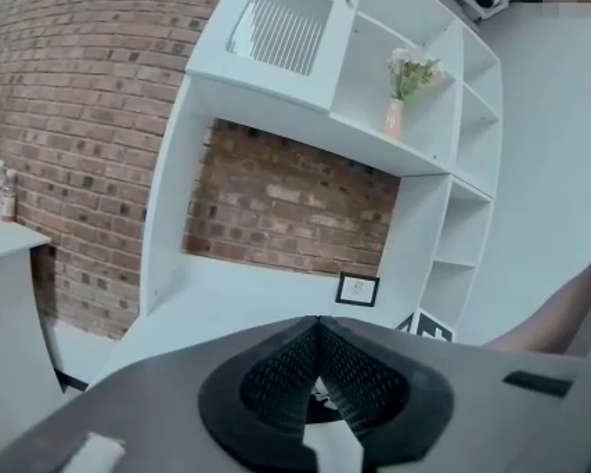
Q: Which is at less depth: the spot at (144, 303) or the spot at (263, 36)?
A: spot at (263, 36)
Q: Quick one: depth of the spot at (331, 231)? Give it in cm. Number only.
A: 79.1
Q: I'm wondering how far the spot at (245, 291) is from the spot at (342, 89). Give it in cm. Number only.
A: 75.8
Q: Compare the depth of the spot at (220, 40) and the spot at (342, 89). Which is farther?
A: spot at (342, 89)
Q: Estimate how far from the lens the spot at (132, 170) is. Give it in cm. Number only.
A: 59.7
